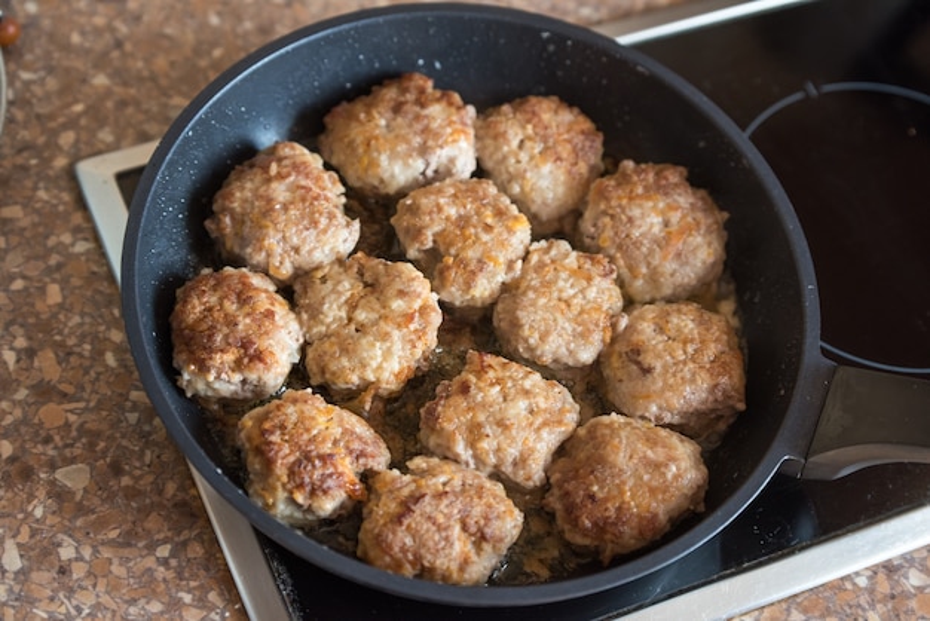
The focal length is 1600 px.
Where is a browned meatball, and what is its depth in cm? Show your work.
Location: (437, 523)
Edge pixels: (364, 519), (522, 528)
Apparent size = √((522 - 364)² + (528 - 519)²) = 158 px
Actual size ≈ 6.2 cm
Distance = focal length · actual size / apparent size = 1600 · 6.2 / 158 = 62.8 cm
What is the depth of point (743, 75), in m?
0.822
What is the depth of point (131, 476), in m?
0.685
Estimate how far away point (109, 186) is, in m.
0.756
